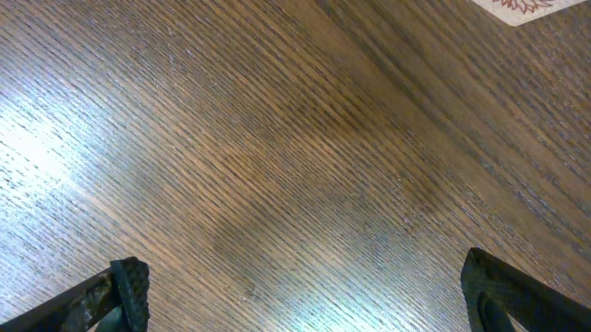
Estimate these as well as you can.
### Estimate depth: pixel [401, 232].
0.114 m

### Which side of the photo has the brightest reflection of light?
The left side

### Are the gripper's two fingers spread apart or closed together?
Spread apart

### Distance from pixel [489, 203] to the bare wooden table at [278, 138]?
0.082 m

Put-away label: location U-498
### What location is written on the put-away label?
U-498

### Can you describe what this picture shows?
A dark brown wood-grain surface seen from above, with two black gripper fingertips at the lower corners and part of a pale, reddish-patterned item at the top right edge.

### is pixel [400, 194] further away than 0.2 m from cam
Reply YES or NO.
NO

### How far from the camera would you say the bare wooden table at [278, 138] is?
0.109 m

